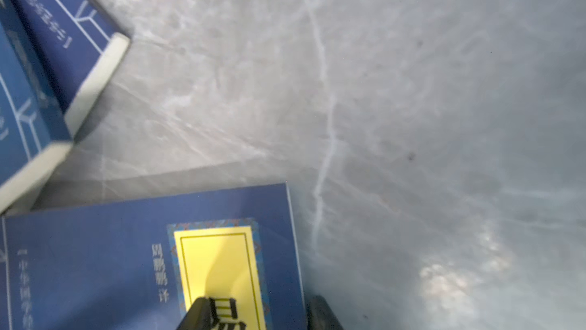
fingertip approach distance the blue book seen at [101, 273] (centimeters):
1.5
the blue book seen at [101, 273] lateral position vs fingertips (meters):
left by 0.060
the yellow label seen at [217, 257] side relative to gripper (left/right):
left
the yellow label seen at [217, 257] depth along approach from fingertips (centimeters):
0.8
